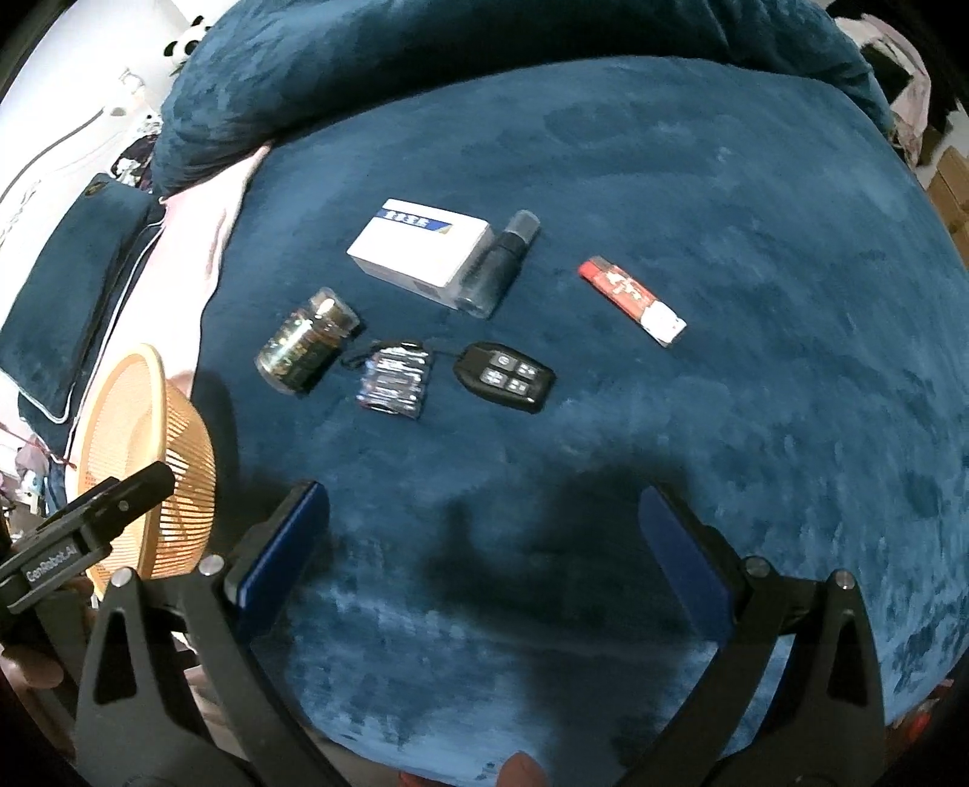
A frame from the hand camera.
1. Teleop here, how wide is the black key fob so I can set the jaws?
3.5 centimeters
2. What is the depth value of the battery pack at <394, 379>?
25.5 centimeters
